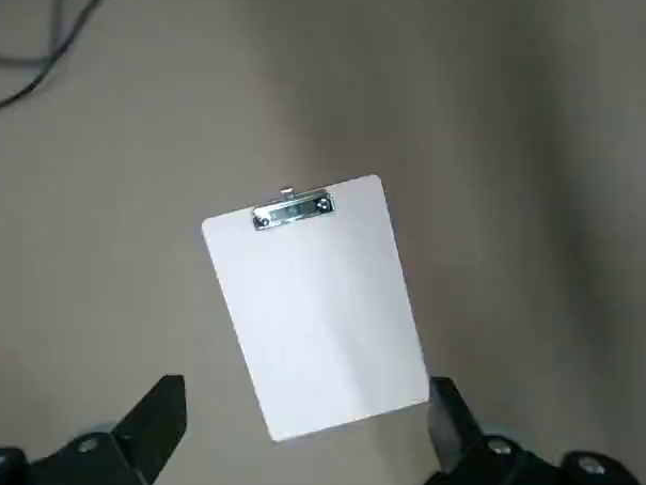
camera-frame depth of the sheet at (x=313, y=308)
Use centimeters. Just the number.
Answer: 52.5
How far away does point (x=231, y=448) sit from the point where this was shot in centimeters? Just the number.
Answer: 55.2
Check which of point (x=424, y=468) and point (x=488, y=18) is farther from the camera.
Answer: point (x=424, y=468)
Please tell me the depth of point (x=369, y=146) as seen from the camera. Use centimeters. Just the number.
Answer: 49.6
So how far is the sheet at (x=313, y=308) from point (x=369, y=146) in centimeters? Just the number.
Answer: 21.1
